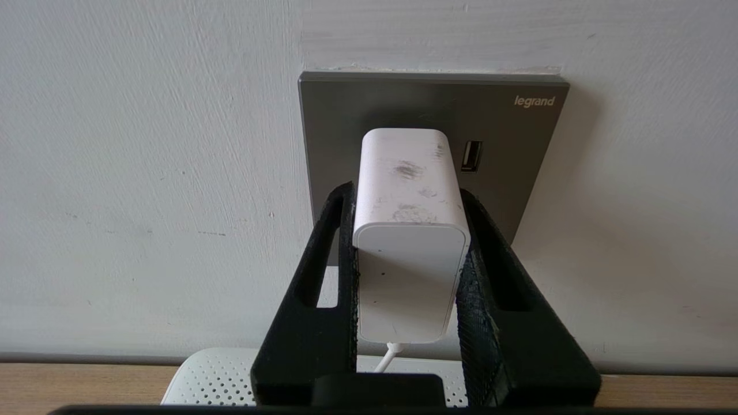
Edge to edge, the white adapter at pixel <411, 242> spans 30 millimeters.
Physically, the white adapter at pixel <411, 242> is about 71 millimeters in length.
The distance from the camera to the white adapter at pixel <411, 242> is 98 millimeters.
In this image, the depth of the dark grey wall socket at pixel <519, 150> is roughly 131 millimeters.
